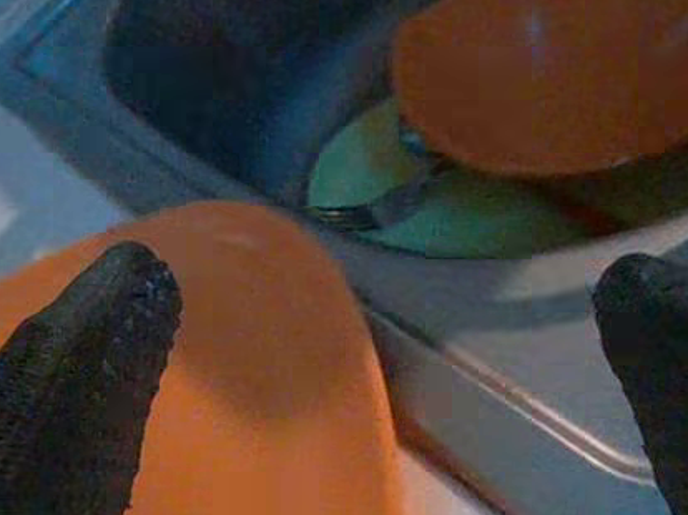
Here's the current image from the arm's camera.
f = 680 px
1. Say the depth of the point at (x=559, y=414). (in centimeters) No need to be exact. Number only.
15
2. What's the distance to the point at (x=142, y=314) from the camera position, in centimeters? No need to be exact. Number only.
9
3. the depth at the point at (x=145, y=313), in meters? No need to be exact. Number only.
0.09
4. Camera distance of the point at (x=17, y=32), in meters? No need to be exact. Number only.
0.37
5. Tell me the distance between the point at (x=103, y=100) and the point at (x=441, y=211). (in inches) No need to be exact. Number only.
8
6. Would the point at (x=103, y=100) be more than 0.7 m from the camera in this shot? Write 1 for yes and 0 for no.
0
